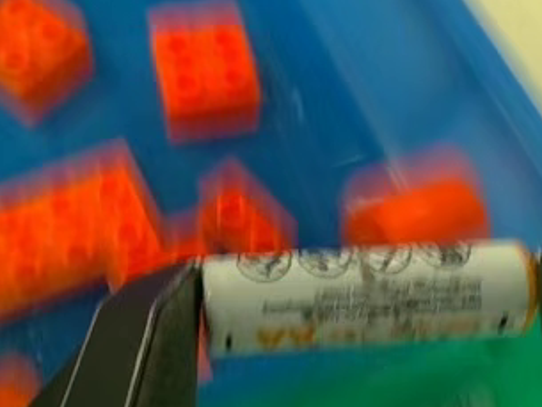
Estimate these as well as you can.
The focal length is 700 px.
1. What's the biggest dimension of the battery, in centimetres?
4.6 centimeters
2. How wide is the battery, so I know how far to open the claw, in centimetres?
1.4 centimeters
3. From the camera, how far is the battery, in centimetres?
9.9 centimeters
